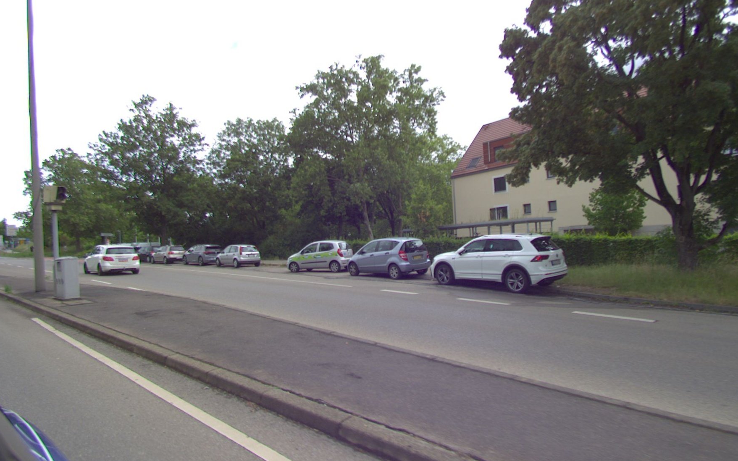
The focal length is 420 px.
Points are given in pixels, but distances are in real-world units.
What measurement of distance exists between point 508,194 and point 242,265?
25058 millimetres

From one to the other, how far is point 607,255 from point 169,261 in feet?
101

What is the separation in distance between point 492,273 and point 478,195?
3040 cm

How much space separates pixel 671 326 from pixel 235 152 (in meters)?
43.8

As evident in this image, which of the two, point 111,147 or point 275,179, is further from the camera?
point 275,179

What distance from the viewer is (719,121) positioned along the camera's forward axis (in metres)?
9.96

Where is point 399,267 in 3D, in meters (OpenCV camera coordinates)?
(1.20, 1.38, 16.16)

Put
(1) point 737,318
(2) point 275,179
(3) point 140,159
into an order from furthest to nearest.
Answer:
1. (2) point 275,179
2. (3) point 140,159
3. (1) point 737,318

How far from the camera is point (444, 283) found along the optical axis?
46.5ft

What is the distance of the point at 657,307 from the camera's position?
31.7ft

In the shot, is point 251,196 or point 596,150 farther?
point 251,196

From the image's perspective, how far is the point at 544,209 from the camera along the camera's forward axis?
36297mm

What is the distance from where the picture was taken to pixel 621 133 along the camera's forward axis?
11391 millimetres

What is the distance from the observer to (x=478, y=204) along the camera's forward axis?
41.8 m

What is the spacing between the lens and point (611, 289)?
11882 mm

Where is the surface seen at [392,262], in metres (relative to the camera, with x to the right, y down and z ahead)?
(0.94, 1.21, 16.37)

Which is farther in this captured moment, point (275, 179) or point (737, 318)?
point (275, 179)

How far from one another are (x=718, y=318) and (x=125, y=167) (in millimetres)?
50561

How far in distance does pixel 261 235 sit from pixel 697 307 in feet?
132

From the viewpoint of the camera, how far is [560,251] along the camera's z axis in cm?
1228

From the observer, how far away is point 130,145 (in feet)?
131

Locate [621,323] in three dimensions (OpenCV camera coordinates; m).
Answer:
(4.67, 1.67, 7.68)

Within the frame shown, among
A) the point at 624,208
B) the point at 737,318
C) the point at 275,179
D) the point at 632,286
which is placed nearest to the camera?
the point at 737,318
